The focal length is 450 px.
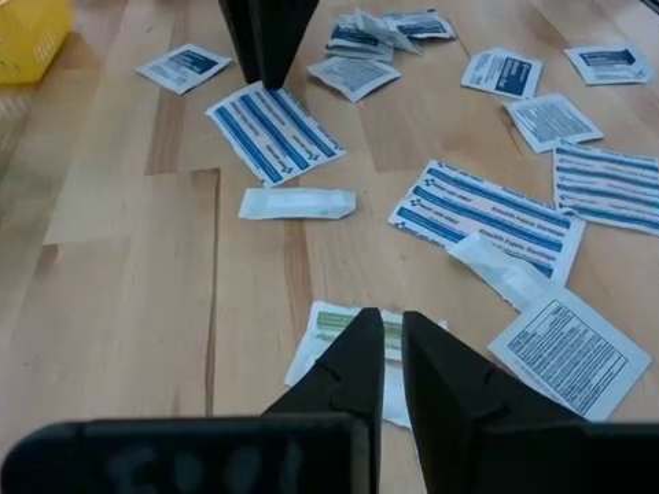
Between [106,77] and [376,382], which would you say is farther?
[106,77]

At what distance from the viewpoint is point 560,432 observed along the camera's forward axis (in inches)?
1.52

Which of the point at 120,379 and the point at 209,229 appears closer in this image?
the point at 120,379

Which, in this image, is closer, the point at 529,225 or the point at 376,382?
the point at 376,382

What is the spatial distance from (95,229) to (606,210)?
0.266 meters

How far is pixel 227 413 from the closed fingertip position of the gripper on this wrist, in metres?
0.094

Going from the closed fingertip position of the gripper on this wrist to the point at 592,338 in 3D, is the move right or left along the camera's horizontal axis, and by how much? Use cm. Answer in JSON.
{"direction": "right", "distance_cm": 9.5}

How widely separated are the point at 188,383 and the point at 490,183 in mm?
182

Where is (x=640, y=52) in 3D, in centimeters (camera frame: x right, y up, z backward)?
(23.6, 14.8, -32.3)

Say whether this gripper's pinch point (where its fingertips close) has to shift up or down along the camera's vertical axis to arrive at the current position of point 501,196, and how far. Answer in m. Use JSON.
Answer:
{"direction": "up", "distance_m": 0.047}

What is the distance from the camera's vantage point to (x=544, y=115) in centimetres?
27.8

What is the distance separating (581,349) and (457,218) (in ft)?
0.278

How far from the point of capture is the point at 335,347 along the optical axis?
0.083m

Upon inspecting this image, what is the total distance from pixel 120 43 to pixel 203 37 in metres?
0.065

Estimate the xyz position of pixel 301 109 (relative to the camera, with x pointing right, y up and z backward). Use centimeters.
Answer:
(-1.8, 9.0, -29.1)

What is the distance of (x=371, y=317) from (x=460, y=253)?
0.403 feet

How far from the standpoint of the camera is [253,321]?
19.5 cm

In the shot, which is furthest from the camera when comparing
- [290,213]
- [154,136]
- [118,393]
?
[154,136]

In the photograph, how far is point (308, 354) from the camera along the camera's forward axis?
0.604 feet

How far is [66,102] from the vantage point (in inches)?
12.12

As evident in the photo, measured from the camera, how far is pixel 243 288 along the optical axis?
0.678ft

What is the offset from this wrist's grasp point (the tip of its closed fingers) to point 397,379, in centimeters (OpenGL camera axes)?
(1.1, -3.3, -6.7)

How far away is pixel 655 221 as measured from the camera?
22.0cm

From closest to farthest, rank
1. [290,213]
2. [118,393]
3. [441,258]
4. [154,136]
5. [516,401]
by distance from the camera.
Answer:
[516,401]
[118,393]
[441,258]
[290,213]
[154,136]

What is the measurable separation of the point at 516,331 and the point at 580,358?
0.087 ft

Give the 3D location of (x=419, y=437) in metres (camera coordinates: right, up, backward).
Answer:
(0.018, -0.038, -0.087)

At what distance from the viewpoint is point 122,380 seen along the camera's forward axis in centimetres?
18.1
